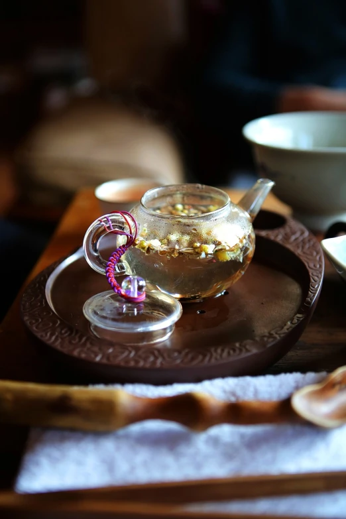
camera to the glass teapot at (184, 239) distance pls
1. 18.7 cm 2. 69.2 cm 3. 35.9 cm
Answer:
2
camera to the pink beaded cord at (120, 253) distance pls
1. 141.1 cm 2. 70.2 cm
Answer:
2
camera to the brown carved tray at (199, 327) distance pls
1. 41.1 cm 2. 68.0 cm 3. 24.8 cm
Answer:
2
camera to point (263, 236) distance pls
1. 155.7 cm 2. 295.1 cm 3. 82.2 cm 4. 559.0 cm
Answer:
3
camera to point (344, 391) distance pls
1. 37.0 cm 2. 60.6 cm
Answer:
2
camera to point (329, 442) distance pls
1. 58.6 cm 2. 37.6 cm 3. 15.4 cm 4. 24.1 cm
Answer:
1
